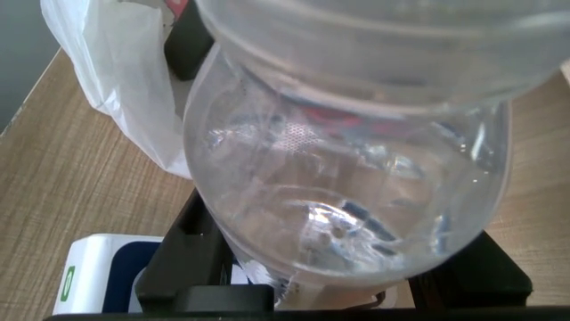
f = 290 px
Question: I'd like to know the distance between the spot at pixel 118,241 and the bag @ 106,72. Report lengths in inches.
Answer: 3.9 inches

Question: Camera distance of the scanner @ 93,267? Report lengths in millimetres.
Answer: 164 millimetres

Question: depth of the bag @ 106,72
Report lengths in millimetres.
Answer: 170 millimetres

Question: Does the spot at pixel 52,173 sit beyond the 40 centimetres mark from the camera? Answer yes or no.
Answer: No

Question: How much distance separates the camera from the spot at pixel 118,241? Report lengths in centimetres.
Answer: 16.9 centimetres

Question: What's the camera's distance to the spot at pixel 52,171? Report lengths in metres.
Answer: 0.211 metres

